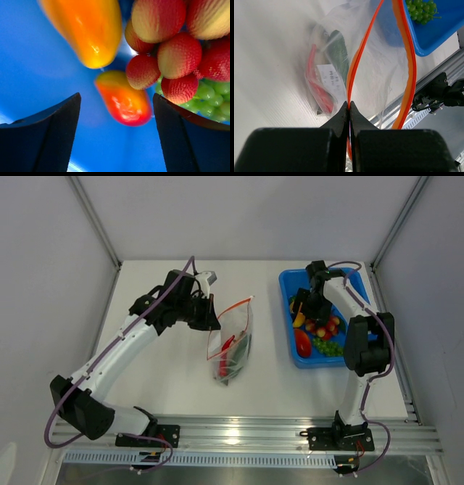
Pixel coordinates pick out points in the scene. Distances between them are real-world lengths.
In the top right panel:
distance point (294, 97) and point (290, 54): Straight line: 10.4 centimetres.
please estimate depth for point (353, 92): 40.9 centimetres or so.
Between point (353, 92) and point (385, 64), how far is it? Close to 13.6 centimetres.
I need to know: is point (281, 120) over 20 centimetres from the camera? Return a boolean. true
